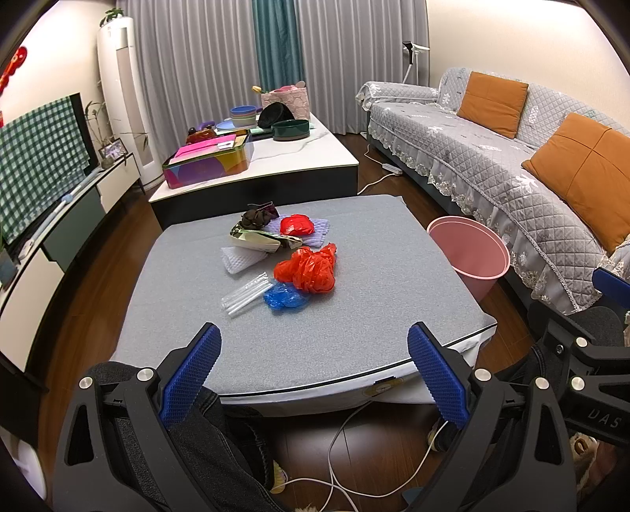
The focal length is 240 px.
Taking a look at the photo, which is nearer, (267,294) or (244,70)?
(267,294)

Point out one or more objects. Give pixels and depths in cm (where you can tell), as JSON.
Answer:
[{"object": "grey tabletop", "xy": [354, 315], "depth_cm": 37.5}, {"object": "white foam net", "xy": [240, 260]}, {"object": "lilac foam sheet", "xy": [319, 232], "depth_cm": 52.7}, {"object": "crumpled red plastic bag", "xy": [309, 270], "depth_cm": 36.9}, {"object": "small blue plastic scrap", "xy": [286, 298], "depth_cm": 38.0}, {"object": "foil wrapper", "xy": [258, 240], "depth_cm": 42.8}]

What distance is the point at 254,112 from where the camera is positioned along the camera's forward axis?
35.71 inches

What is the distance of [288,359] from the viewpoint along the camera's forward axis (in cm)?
32.6

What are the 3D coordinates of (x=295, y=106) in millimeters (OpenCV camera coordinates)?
(-87, -667, 921)

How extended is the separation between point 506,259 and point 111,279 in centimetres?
161.4

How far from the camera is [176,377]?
0.069 m

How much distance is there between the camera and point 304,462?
0.413 metres

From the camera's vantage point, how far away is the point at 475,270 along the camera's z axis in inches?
25.01

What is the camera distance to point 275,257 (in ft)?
1.594

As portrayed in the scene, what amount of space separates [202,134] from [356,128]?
6.526 feet

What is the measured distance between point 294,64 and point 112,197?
1.828 metres

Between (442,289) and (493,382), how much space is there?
1.232 feet

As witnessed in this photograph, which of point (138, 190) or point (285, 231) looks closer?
point (285, 231)

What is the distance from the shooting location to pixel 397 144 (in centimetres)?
132.5

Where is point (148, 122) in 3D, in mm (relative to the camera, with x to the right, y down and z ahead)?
(-1448, -1168, 1484)

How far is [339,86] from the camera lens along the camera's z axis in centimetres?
187.6

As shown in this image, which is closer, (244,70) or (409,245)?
(409,245)
